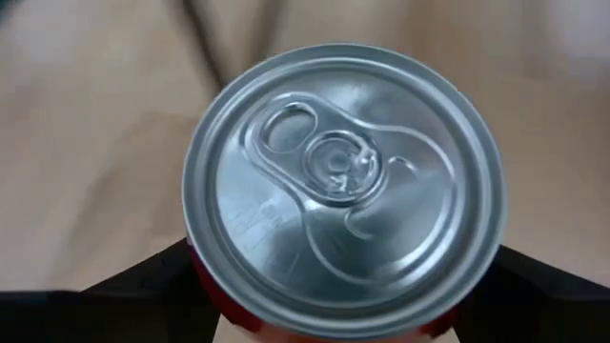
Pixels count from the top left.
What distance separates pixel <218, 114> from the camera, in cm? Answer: 7.7 centimetres
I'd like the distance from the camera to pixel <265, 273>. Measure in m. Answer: 0.065 metres
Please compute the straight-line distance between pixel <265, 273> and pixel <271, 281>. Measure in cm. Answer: 0.2 centimetres
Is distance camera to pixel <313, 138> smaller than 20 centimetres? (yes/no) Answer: yes
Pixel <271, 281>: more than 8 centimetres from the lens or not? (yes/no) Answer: no
